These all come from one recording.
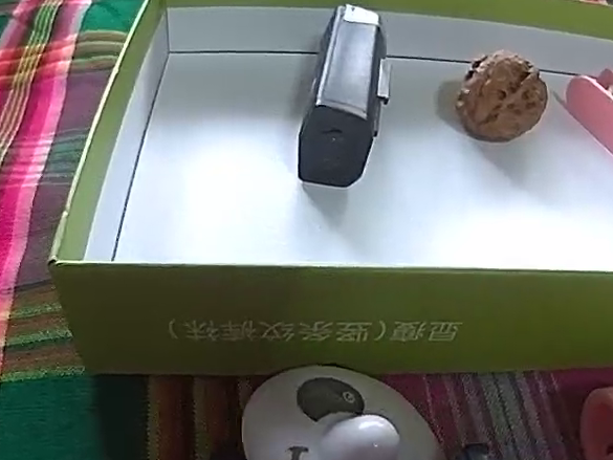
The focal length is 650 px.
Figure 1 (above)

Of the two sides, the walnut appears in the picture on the right.
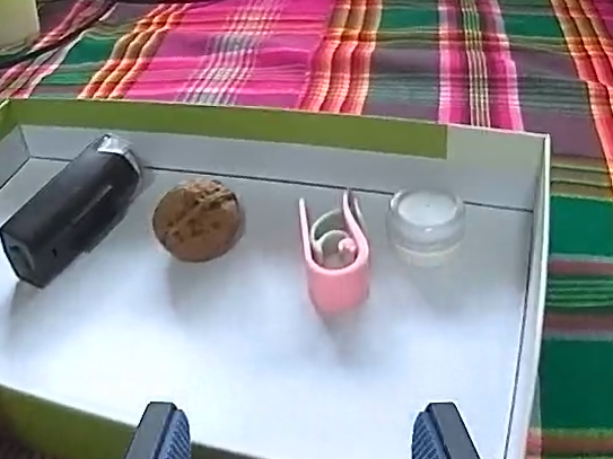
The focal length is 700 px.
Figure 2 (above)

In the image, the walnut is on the left.
